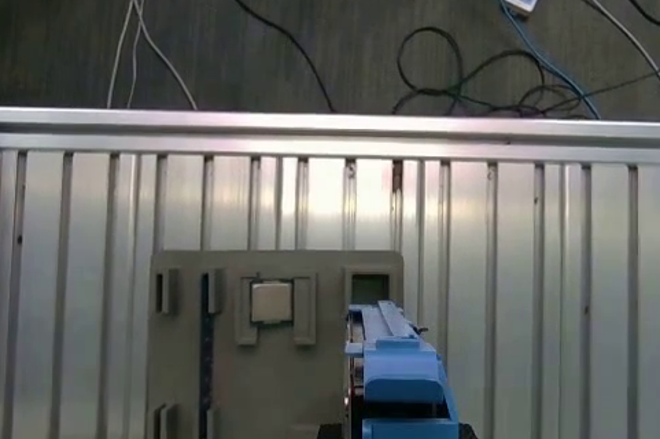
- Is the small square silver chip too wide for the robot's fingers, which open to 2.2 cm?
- yep
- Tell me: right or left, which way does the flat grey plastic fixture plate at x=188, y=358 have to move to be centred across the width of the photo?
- right
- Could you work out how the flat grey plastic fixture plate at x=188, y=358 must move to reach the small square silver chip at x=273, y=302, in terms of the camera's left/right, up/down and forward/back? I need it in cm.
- 7.0 cm to the right, 4.6 cm up, 0.6 cm back
